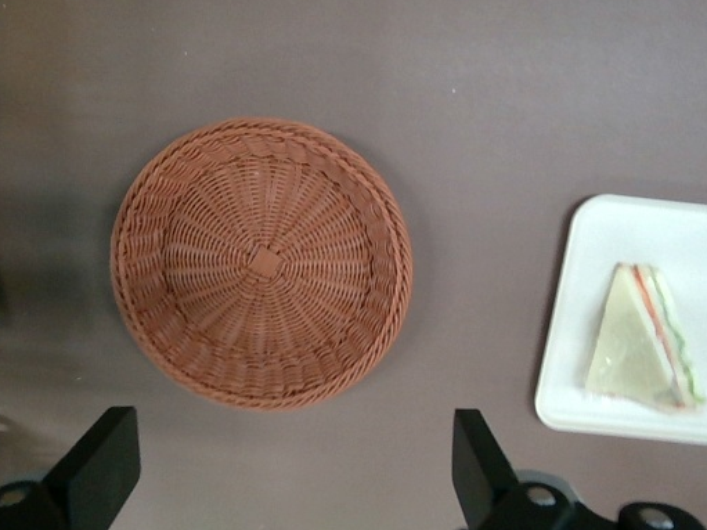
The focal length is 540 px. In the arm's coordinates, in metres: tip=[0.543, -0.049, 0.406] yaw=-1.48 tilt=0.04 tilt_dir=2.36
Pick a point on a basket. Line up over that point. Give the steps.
Basket: pixel (263, 267)
Going straight down, the gripper lands at: (336, 222)
Error right in the image ≈ -0.077 m
Error up in the image ≈ -0.047 m
Image right, in the arm's axes = (cos(yaw), sin(yaw)) = (cos(-1.48), sin(-1.48)) = (0.091, -0.996)
Image up, in the arm's axes = (-sin(yaw), cos(yaw)) = (0.996, 0.091)
Move = error right × image right + error up × image up = -0.077 × (0.091, -0.996) + (-0.047) × (0.996, 0.091) = (-0.054, 0.072) m
New position = tip + move = (0.543, -0.049) + (-0.054, 0.072) = (0.489, 0.023) m
Distance to move = √((-0.054)² + 0.072²) = 0.090 m
Lined up before the move (within 0.02 m)? 0.090 ≥ 0.02, so no
